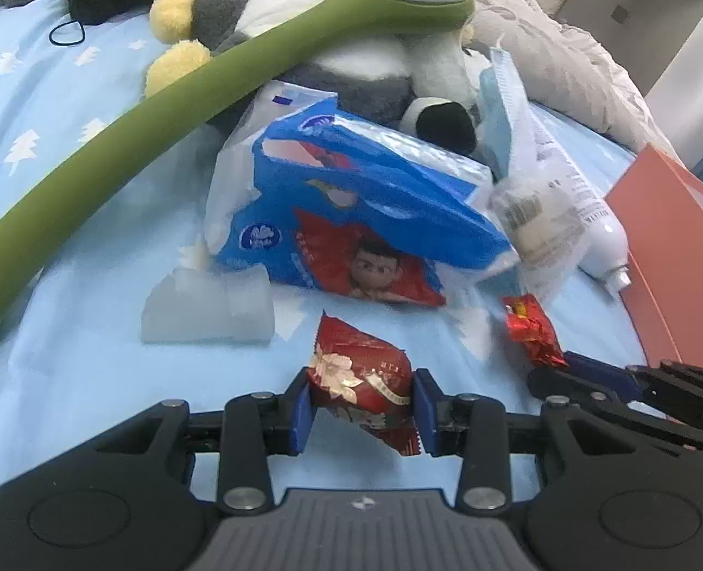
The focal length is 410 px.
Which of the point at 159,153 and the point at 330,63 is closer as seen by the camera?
the point at 159,153

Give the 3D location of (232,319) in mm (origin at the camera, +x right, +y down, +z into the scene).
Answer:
(-56, 16, 186)

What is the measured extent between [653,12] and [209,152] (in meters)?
2.297

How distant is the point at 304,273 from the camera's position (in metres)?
0.219

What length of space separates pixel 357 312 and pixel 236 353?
0.072 m

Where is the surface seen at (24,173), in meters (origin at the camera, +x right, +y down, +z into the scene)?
(-0.219, -0.074, 0.198)

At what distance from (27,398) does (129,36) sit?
388 mm

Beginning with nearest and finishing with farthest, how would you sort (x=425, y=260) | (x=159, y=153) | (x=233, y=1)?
1. (x=159, y=153)
2. (x=425, y=260)
3. (x=233, y=1)

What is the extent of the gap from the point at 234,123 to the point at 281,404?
0.176 m

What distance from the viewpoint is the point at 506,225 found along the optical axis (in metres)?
0.236

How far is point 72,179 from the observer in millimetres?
147

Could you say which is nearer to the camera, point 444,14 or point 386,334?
point 386,334

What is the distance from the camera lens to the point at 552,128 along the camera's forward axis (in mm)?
516

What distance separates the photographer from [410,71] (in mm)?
278

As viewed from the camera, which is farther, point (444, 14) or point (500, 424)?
point (444, 14)

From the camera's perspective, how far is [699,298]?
247 mm

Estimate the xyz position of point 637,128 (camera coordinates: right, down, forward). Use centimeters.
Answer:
(55.7, -30.9, 60.5)

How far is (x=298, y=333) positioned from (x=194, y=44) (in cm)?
18.1

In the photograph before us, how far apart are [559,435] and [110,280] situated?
0.651ft

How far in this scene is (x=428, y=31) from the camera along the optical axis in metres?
0.256

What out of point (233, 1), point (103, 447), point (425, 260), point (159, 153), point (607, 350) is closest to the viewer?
point (103, 447)

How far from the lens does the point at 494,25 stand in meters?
0.485

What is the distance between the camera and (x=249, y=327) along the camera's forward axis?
188 mm
